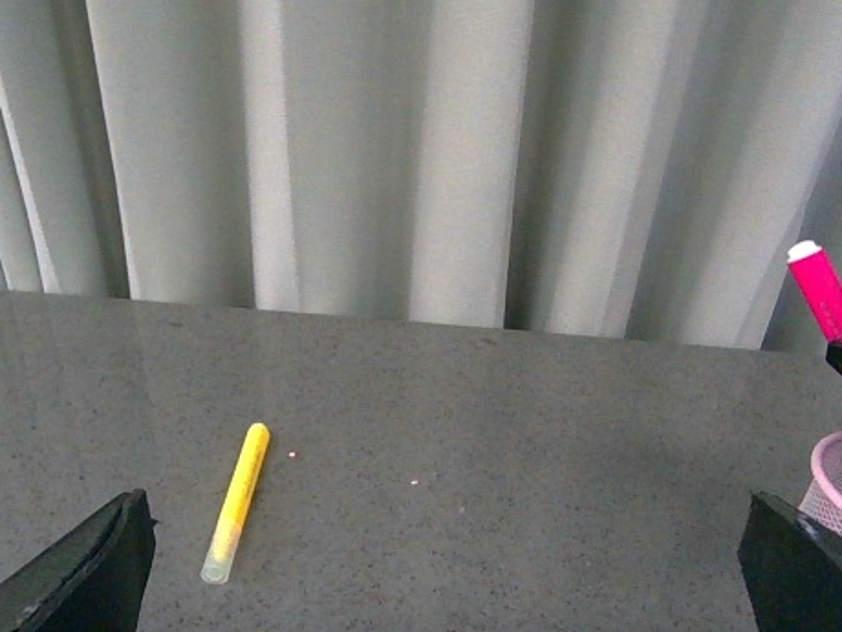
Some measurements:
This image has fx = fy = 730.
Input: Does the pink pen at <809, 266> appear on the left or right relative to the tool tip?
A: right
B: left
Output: A: right
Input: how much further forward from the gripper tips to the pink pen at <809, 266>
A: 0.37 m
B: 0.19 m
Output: B: 0.19 m
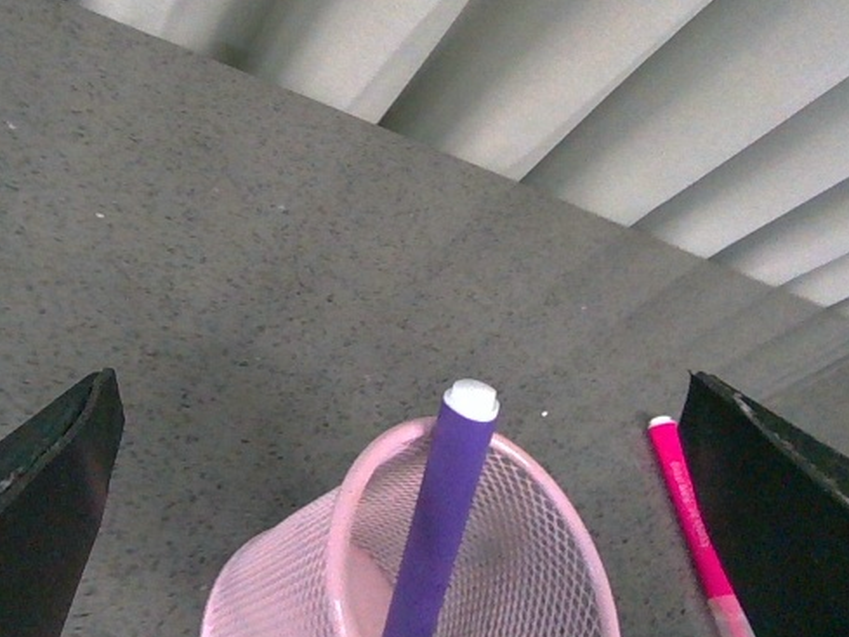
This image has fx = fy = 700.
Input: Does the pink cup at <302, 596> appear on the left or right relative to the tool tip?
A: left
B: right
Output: A: left
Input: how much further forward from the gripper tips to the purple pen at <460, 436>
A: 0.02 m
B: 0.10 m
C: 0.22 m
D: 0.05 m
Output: D: 0.05 m
